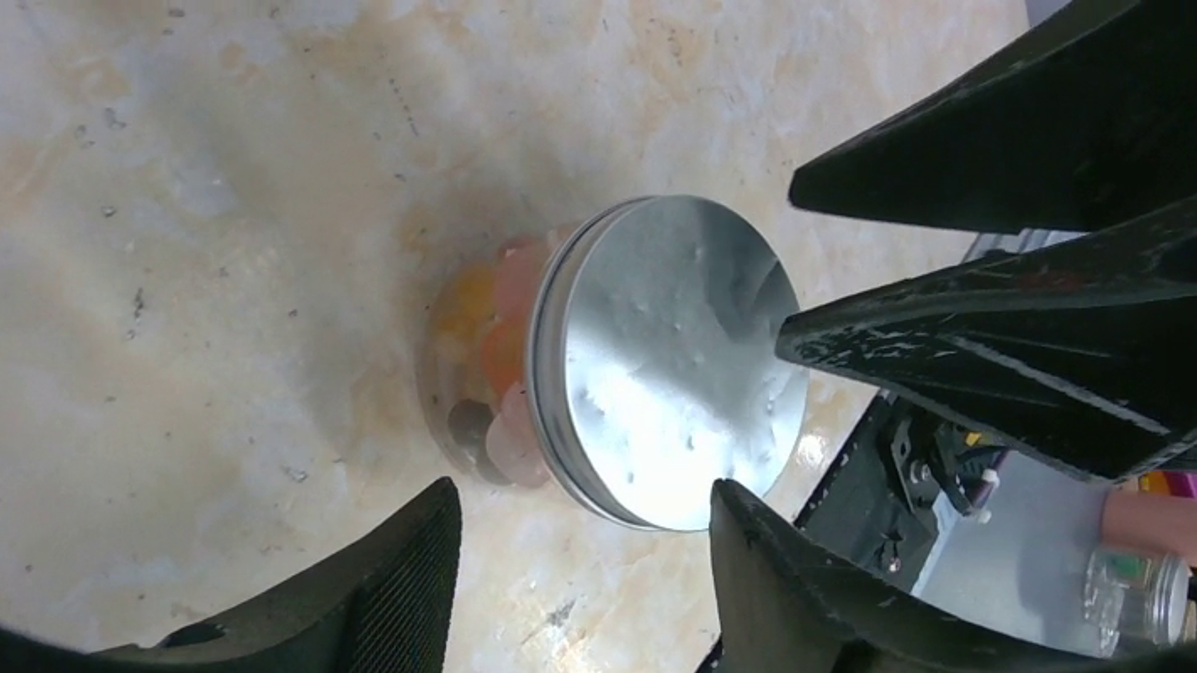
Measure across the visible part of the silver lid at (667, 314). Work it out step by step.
Physical size ≈ 7.9 cm
Opposite edges: (667, 196), (667, 530)
Apparent size = 530 − 196 = 334 px
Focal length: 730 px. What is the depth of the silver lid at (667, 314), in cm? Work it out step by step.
Distance from the camera = focal length × physical size ÷ apparent size = 730 × 7.9 ÷ 334 = 17.3 cm
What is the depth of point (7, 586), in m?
0.145
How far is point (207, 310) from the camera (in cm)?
16.7
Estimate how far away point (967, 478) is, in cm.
46.5
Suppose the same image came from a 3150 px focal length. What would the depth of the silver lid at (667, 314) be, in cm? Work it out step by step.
Distance from the camera = focal length × physical size ÷ apparent size = 3150 × 7.9 ÷ 334 = 74.5 cm
